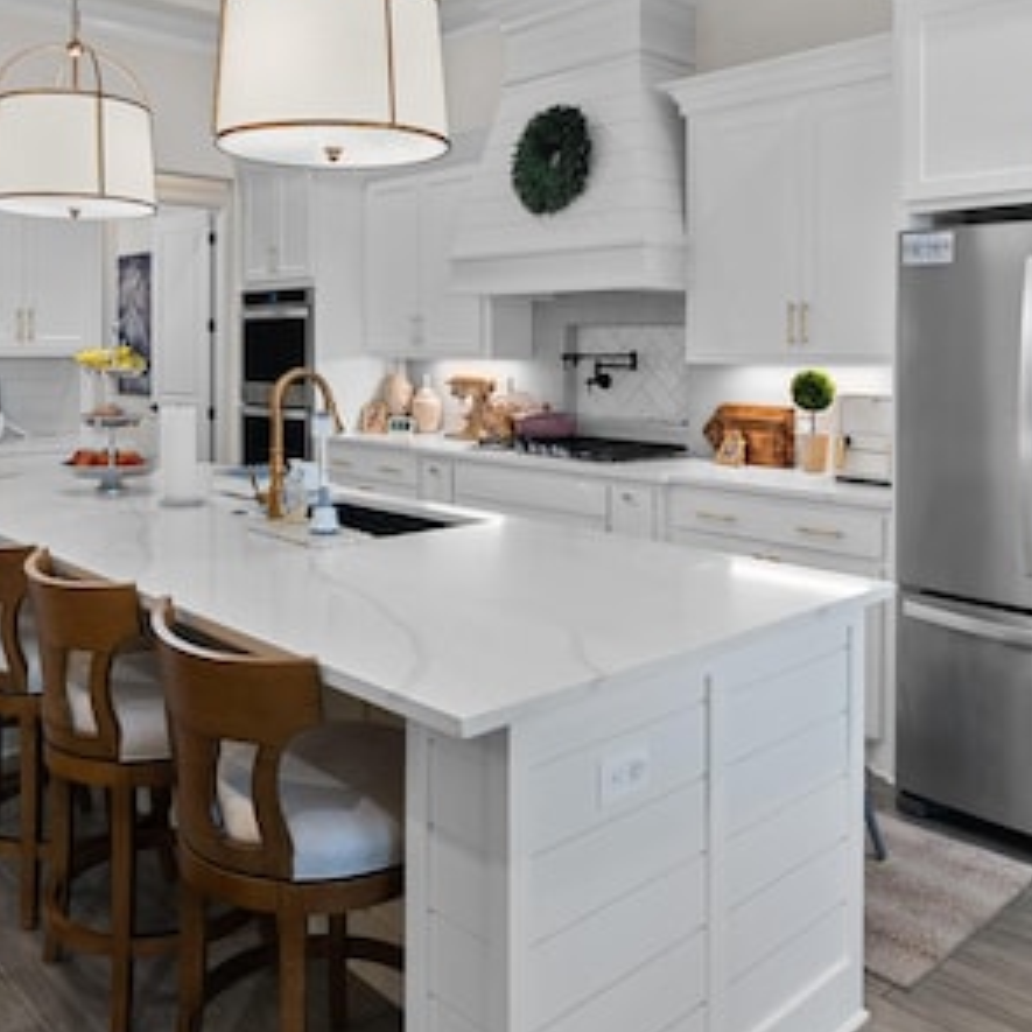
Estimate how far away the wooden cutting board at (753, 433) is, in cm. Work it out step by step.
Endpoints: (702, 433), (795, 433)
Real size ≈ 36.2 cm
Size in the image = 795 - 702 = 93 px
Focal length ≈ 1170 px
Distance = focal length × real size / size in the image = 1170 × 36.2 / 93 = 455.4 cm
